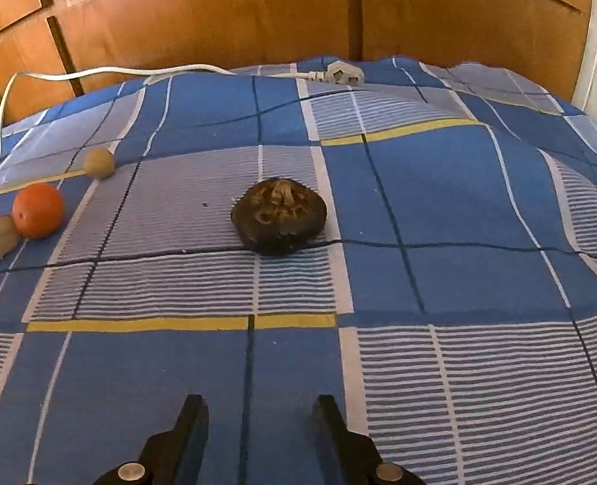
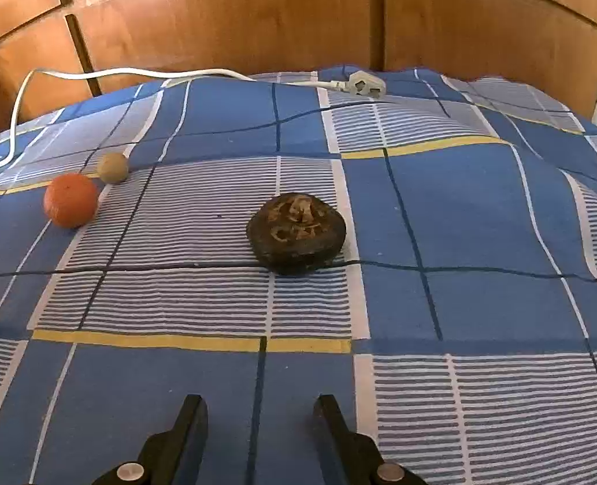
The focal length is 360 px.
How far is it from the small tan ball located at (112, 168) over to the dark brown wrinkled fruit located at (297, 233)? 16.7 cm
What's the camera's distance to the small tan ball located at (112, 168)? 24.0 cm
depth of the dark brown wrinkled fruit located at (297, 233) 16.3 cm
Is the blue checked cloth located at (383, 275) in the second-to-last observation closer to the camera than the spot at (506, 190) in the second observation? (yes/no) yes
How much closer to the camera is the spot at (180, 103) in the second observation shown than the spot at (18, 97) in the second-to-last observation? 6.1 cm
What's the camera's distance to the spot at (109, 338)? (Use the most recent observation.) 14.6 cm
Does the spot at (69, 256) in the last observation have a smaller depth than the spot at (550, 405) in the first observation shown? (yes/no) no
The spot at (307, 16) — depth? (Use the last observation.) 38.0 cm
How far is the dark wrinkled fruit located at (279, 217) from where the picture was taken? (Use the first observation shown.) 17.1 cm
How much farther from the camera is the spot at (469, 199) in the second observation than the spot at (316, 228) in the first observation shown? 4.2 cm
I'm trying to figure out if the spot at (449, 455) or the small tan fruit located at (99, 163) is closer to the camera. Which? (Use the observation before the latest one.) the spot at (449, 455)
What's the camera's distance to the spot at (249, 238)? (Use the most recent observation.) 17.6 cm
